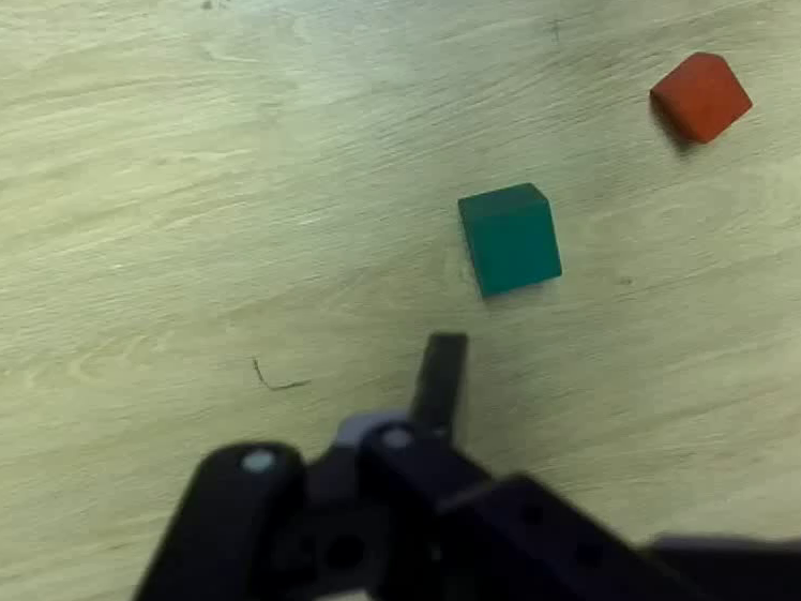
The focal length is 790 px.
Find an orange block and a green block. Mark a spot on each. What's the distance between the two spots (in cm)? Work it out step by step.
Orange block: at (704, 102), depth ≈ 48.4 cm
Green block: at (516, 245), depth ≈ 47.7 cm
Difference in the image plane ≈ 14.6 cm
Depth difference = 48.4 − 47.7 = 0.7 cm
Distance = √(difference in the image plane² + depth difference²) = √(14.6² + 0.7²) = 14.6 cm
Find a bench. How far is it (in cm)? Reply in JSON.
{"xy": [145, 261], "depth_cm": 47.8}
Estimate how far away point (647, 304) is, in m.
0.565
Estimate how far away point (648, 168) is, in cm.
53.0
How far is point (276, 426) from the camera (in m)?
0.533
